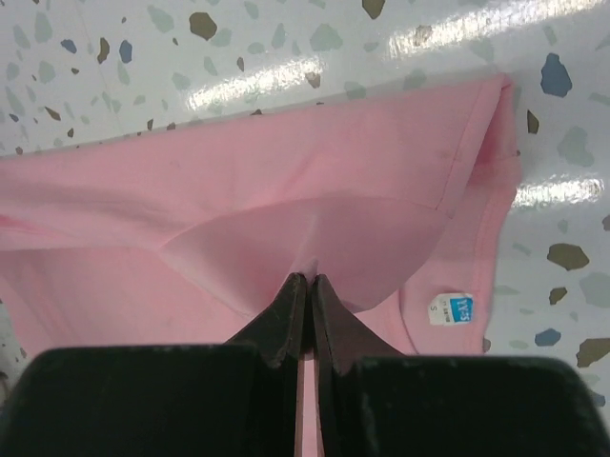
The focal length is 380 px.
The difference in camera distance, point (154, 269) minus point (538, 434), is 32 cm.
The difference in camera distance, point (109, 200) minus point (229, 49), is 7 cm.
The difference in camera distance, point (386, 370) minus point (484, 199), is -19 cm.
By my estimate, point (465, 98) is 20 cm from the camera.
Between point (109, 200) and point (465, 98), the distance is 28 cm.
